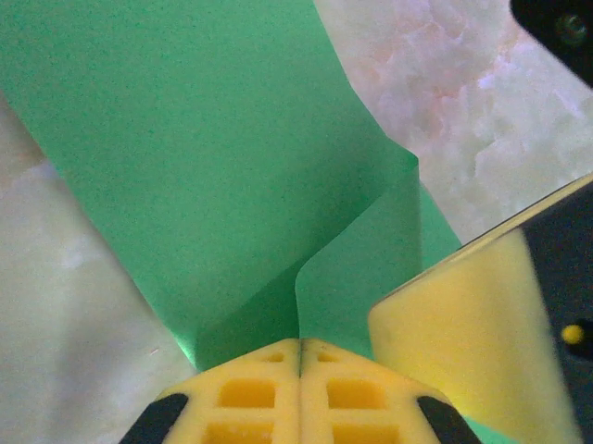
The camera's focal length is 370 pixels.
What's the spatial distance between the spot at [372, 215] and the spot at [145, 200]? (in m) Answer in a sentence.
Measured in 3D, the distance from the spot at [372, 215] to the spot at [145, 200] is 0.069 m.

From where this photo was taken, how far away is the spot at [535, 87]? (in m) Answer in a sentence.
The depth of the spot at [535, 87] is 0.193 m.

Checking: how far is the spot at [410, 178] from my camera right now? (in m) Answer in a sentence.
The camera is separated from the spot at [410, 178] by 0.135 m.

